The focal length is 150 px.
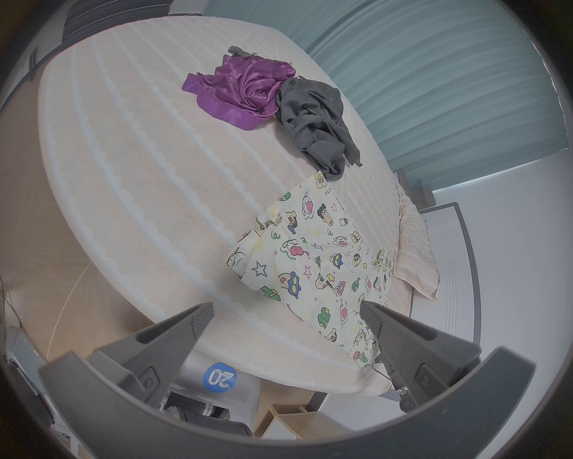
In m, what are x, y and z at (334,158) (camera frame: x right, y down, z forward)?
(0.129, -0.190, 0.380)

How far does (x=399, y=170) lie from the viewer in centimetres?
135.8

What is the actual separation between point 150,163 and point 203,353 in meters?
0.302

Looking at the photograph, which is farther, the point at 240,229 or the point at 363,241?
the point at 363,241

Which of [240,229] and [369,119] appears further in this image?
[369,119]

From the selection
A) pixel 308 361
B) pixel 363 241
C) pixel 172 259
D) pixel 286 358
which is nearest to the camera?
pixel 172 259

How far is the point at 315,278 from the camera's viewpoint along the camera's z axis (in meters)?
0.313

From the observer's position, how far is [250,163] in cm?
28.8

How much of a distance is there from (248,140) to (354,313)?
1.656ft

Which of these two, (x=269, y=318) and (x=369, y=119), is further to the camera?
(x=369, y=119)

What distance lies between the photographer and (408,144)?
1.084m

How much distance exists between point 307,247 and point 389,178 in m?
1.017

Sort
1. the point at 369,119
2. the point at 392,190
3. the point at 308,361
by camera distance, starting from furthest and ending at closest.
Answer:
the point at 369,119, the point at 392,190, the point at 308,361

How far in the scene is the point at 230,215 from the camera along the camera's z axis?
24.6 centimetres

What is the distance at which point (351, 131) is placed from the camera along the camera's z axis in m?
0.686

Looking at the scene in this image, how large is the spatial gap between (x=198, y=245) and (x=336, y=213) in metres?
0.347

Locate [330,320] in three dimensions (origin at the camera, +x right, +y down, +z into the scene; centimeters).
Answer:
(10.3, 21.1, 32.0)

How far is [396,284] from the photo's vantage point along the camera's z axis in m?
0.651

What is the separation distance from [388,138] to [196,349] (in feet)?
5.872

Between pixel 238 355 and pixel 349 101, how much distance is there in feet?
5.643

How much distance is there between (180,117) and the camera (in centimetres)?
21.2

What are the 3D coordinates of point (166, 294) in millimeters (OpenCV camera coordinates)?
(-162, 87, 167)

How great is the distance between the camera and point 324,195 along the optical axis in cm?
39.7
